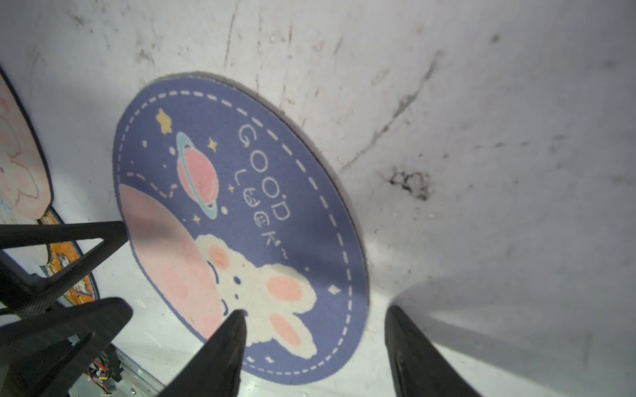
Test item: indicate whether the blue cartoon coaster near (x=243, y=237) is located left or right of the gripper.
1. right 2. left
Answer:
2
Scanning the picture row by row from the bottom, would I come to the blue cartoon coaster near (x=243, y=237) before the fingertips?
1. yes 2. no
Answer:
2
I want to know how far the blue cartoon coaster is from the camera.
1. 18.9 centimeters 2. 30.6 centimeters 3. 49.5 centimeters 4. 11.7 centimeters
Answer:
4
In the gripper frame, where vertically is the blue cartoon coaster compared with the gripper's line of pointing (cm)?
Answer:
up 1.7 centimeters
